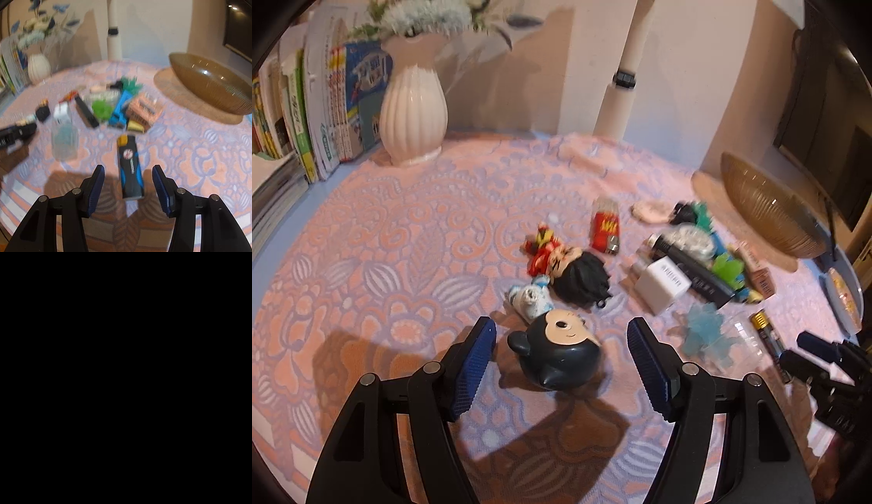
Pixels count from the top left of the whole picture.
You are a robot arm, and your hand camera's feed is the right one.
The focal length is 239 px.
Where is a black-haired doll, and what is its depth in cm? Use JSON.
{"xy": [574, 268], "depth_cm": 13.9}
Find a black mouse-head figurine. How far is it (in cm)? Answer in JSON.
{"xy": [560, 358], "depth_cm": 9.0}
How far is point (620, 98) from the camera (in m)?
0.282
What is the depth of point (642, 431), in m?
0.097
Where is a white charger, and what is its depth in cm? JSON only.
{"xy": [663, 285], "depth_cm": 14.2}
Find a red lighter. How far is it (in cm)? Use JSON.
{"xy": [605, 229], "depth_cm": 19.5}
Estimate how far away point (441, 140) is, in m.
0.250
